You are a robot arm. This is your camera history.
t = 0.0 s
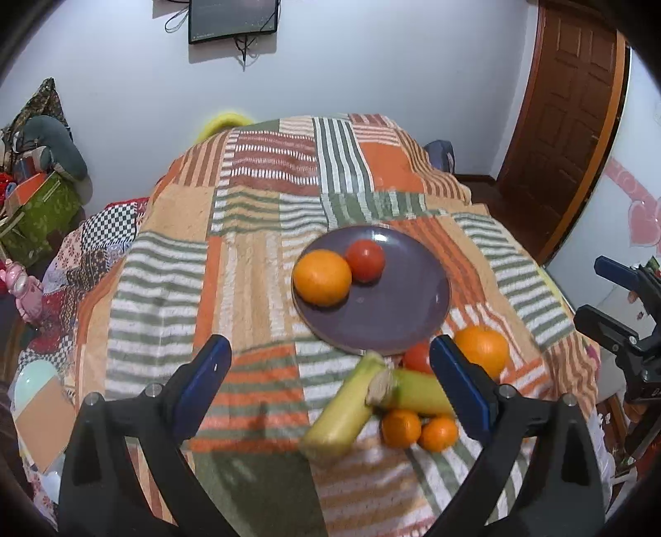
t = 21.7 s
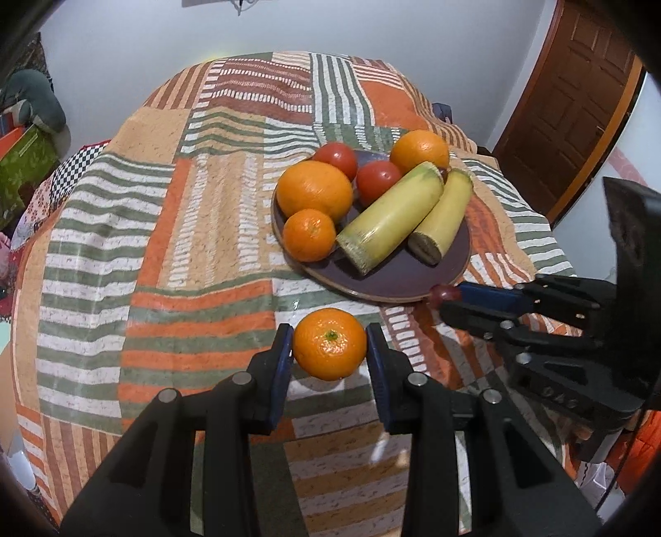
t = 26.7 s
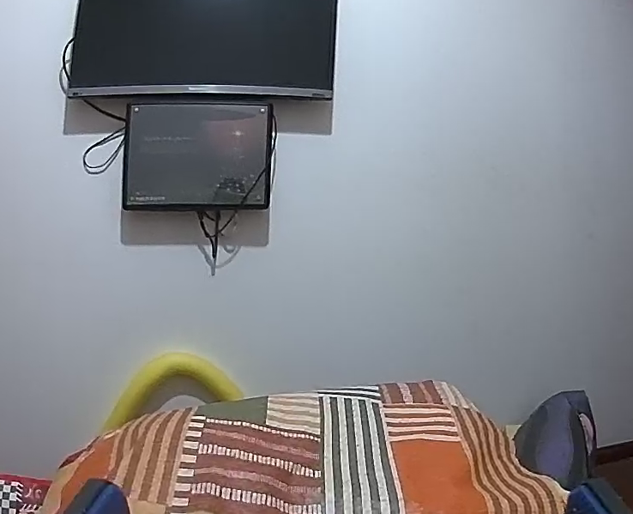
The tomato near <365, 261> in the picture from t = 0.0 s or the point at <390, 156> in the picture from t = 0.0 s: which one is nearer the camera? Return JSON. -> {"answer": "tomato near <365, 261> in the picture from t = 0.0 s"}
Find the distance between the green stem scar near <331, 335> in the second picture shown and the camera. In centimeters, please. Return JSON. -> {"answer_cm": 10.3}
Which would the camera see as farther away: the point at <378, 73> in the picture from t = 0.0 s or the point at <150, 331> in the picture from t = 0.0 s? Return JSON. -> {"answer": "point at <378, 73> in the picture from t = 0.0 s"}
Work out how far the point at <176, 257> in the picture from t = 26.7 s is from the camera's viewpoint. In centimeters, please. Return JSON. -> {"answer_cm": 143.3}
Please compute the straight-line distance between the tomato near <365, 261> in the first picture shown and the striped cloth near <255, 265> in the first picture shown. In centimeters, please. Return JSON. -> {"answer_cm": 14.1}
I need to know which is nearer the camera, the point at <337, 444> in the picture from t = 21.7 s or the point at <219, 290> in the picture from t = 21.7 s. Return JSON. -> {"answer": "point at <337, 444> in the picture from t = 21.7 s"}
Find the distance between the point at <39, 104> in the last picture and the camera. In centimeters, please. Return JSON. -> {"answer_cm": 131.1}
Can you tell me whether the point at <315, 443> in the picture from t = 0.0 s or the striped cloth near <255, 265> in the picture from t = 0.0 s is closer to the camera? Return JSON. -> {"answer": "point at <315, 443> in the picture from t = 0.0 s"}
